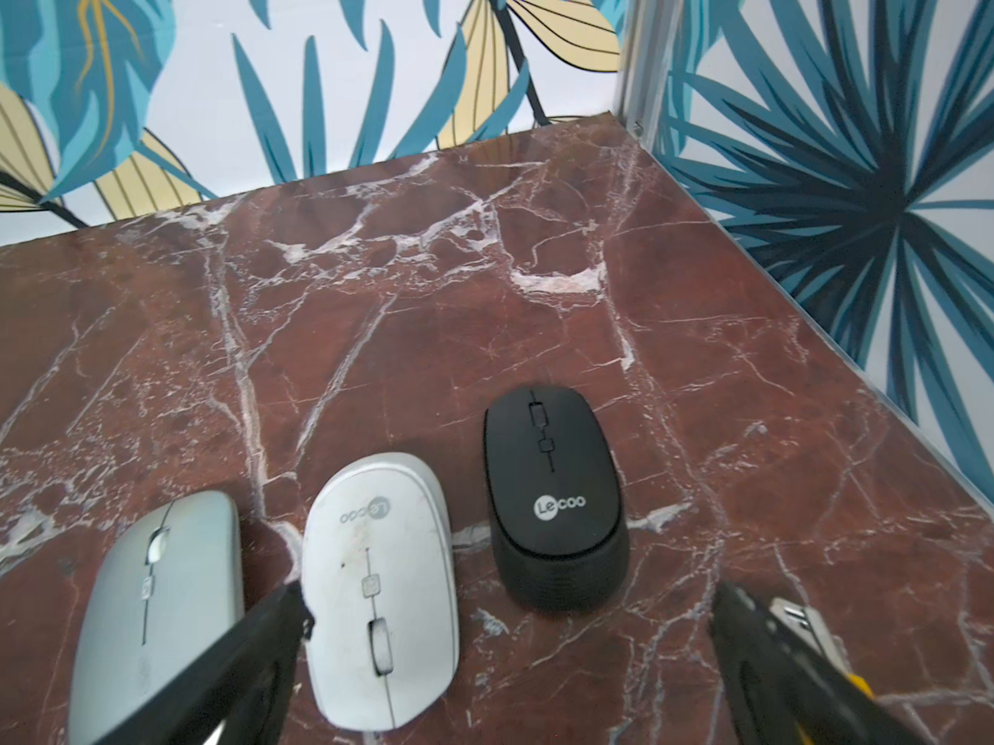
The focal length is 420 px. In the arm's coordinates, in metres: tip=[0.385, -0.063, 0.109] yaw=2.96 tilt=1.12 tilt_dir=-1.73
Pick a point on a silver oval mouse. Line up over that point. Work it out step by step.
Silver oval mouse: at (161, 614)
Spot straight below the gripper: (519, 653)
Offset right in the image ≈ -0.137 m
Offset up in the image ≈ 0.009 m
Image right, in the arm's axes = (cos(yaw), sin(yaw)) = (cos(2.96), sin(2.96)) = (-0.984, 0.181)
Image up, in the arm's axes = (-sin(yaw), cos(yaw)) = (-0.181, -0.984)
Move = offset right * image right + offset up * image up = -0.137 * (-0.984, 0.181) + 0.009 * (-0.181, -0.984) = (0.133, -0.034) m
Goal = tip + move = (0.385, -0.063) + (0.133, -0.034) = (0.518, -0.097) m
Distance to move = sqrt(0.133^2 + (-0.034)^2) = 0.137 m
Lined up already (within 0.02 m)? 0.137 >= 0.02, so no
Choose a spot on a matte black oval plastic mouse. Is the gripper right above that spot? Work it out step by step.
Matte black oval plastic mouse: at (556, 499)
Spot straight below the gripper: (519, 653)
Offset right in the image ≈ 0.016 m
Offset up in the image ≈ 0.047 m
Image right, in the arm's axes = (cos(yaw), sin(yaw)) = (cos(2.96), sin(2.96)) = (-0.984, 0.181)
Image up, in the arm's axes = (-sin(yaw), cos(yaw)) = (-0.181, -0.984)
Move = offset right * image right + offset up * image up = 0.016 * (-0.984, 0.181) + 0.047 * (-0.181, -0.984) = (-0.024, -0.043) m
Goal = tip + move = (0.385, -0.063) + (-0.024, -0.043) = (0.361, -0.106) m
Distance to move = sqrt((-0.024)^2 + (-0.043)^2) = 0.049 m
Lined up (within 0.02 m)? 0.049 >= 0.02, so no
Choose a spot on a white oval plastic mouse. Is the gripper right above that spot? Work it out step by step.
White oval plastic mouse: at (381, 586)
Spot straight below the gripper: (519, 653)
Offset right in the image ≈ -0.052 m
Offset up in the image ≈ 0.018 m
Image right, in the arm's axes = (cos(yaw), sin(yaw)) = (cos(2.96), sin(2.96)) = (-0.984, 0.181)
Image up, in the arm's axes = (-sin(yaw), cos(yaw)) = (-0.181, -0.984)
Move = offset right * image right + offset up * image up = -0.052 * (-0.984, 0.181) + 0.018 * (-0.181, -0.984) = (0.048, -0.027) m
Goal = tip + move = (0.385, -0.063) + (0.048, -0.027) = (0.433, -0.090) m
Distance to move = sqrt(0.048^2 + (-0.027)^2) = 0.055 m
Lined up (within 0.02 m)? 0.055 >= 0.02, so no
